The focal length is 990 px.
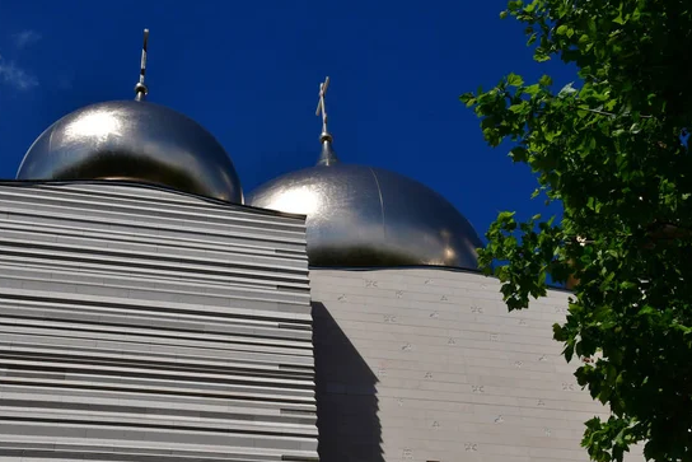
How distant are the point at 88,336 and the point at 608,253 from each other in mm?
7605

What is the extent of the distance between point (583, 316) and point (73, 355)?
24.1 ft

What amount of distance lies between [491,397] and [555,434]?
120 centimetres

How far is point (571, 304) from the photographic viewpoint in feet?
30.0

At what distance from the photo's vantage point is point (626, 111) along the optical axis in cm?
822

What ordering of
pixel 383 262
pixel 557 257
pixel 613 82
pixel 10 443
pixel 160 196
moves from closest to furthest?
pixel 613 82
pixel 557 257
pixel 10 443
pixel 160 196
pixel 383 262

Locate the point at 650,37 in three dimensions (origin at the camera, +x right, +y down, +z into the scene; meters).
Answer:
(2.45, -1.55, 7.97)

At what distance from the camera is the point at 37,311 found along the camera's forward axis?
13463 millimetres

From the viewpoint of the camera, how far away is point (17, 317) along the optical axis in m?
13.3

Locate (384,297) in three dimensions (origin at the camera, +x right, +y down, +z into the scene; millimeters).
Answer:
(687, 1172, 17478)

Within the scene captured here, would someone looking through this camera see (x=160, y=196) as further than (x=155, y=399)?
Yes

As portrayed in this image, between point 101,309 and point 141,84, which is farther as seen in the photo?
point 141,84

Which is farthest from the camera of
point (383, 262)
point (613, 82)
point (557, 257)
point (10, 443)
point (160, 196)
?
point (383, 262)

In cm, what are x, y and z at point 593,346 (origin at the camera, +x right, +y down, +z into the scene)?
(205, 96, 821)

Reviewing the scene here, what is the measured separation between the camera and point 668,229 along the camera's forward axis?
9836mm

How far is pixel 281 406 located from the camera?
44.8 feet

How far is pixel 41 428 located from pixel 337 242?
7874mm

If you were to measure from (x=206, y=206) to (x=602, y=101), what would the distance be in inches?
330

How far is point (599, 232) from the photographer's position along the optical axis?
898cm

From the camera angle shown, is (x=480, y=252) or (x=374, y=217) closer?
(x=480, y=252)

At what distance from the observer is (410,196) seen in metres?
20.0

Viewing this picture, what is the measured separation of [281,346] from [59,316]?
10.4ft

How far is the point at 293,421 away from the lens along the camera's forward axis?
13.6 m
